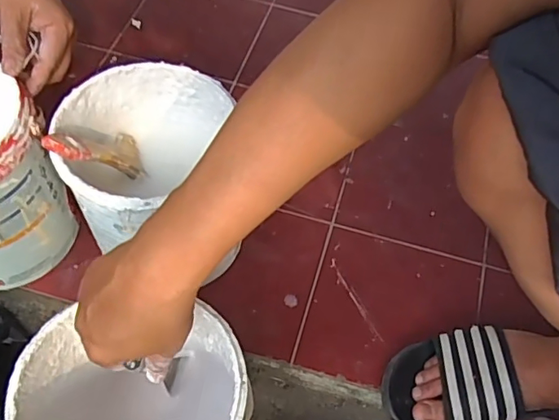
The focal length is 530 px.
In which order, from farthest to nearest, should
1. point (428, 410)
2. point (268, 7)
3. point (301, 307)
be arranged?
point (268, 7), point (301, 307), point (428, 410)

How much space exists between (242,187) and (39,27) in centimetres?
36.1

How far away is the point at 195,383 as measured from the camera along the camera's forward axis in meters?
0.568

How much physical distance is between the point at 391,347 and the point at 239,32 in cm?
60.2

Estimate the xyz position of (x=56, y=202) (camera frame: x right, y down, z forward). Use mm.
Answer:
(-249, -4, 607)

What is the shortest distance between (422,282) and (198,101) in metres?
0.344

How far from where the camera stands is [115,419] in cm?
52.4

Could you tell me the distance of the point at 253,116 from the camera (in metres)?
0.322

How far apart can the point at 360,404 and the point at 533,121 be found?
44.6 cm

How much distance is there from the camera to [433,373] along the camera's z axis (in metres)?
0.547

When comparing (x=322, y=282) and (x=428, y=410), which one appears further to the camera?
(x=322, y=282)

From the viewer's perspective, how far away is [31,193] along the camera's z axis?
0.555 metres

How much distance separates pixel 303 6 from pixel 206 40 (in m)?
0.183

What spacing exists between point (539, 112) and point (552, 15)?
53mm

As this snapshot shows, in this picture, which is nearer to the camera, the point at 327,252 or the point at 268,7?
the point at 327,252

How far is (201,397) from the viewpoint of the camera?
56.7 centimetres

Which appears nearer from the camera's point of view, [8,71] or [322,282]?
[8,71]

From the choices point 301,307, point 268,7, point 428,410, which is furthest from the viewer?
point 268,7

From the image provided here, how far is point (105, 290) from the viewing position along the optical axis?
0.355 metres

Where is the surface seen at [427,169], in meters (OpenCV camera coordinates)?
(0.210, -0.053, 0.748)

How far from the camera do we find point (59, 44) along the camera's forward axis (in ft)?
1.846

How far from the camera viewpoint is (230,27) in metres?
0.934

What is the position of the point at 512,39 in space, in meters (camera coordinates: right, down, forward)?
(0.115, -0.082, 0.267)
